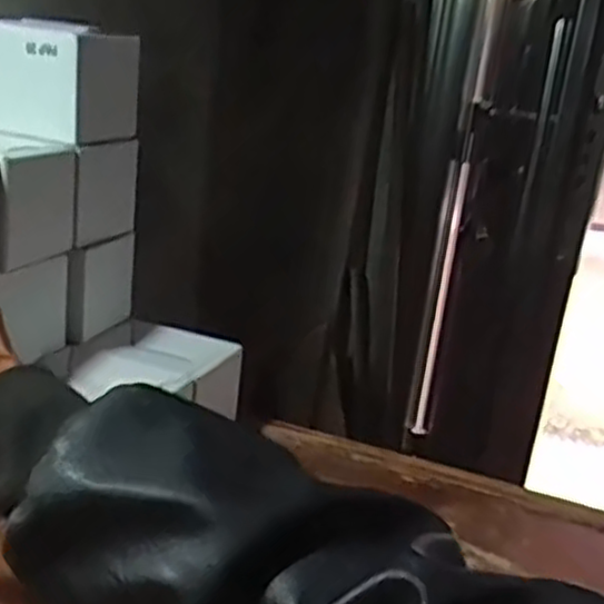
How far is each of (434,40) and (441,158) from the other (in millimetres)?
229

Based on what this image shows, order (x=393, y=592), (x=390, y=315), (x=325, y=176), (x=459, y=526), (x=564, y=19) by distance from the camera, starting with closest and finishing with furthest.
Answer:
(x=393, y=592), (x=459, y=526), (x=564, y=19), (x=325, y=176), (x=390, y=315)

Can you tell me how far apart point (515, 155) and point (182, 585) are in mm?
863

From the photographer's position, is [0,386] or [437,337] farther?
[437,337]

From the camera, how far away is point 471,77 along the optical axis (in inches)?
64.14

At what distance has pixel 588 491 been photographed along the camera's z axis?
2.731 metres

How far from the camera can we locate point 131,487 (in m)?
0.326

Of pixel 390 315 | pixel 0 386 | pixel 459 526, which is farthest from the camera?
pixel 390 315

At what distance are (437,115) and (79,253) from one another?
1.131 meters

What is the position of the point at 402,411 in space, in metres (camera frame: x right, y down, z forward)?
(0.234, 0.255, 1.954)

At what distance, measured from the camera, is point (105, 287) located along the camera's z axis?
0.714m

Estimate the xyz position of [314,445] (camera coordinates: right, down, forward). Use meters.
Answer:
(0.011, 0.130, 0.753)

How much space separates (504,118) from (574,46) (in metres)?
0.133

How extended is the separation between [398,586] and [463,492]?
0.419 m

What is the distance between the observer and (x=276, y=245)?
1522 millimetres

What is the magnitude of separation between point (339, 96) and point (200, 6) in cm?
44.0

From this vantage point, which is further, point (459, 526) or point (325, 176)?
point (325, 176)

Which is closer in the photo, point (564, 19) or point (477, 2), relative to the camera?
point (564, 19)

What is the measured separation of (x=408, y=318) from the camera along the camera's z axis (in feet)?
6.069

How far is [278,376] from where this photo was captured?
62.38 inches

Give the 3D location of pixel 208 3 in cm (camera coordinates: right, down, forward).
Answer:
(-11.6, -36.7, 105.7)

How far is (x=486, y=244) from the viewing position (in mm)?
1125

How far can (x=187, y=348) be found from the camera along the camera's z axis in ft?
2.383
